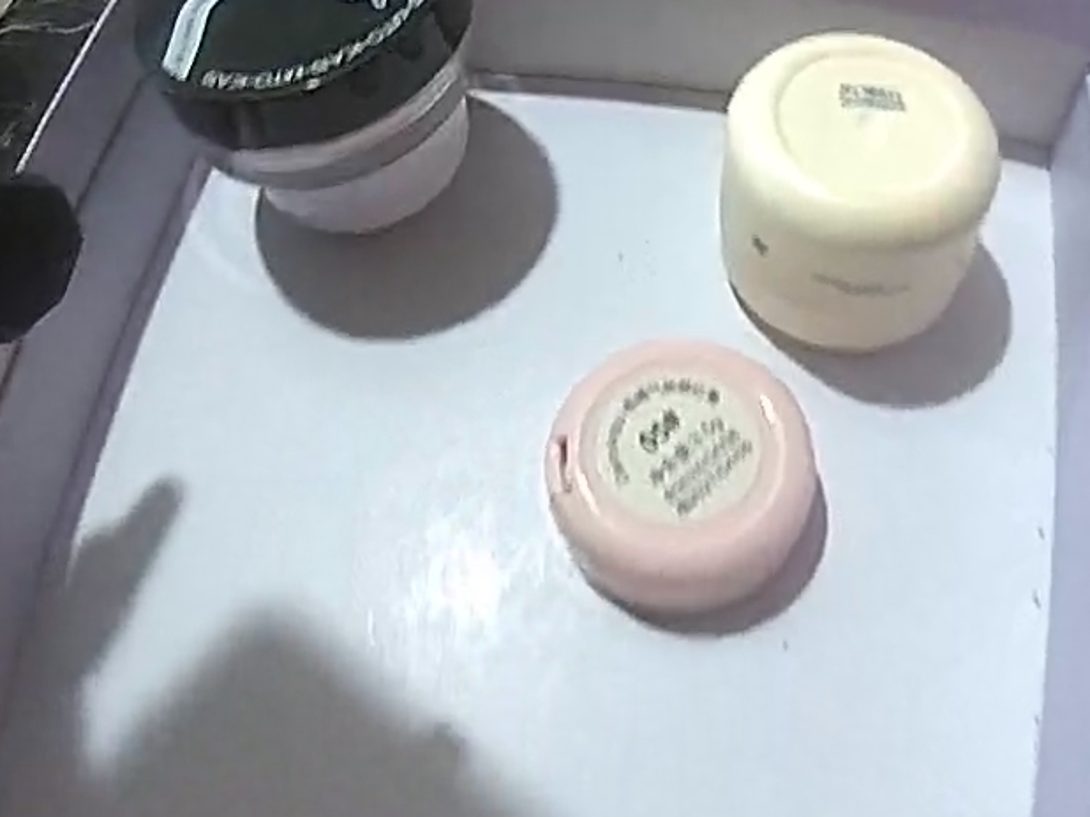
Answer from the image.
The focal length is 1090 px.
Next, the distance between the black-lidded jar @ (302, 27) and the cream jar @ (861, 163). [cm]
10.6 cm.

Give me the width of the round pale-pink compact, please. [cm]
4.8 cm.

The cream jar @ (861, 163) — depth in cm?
18.2 cm.

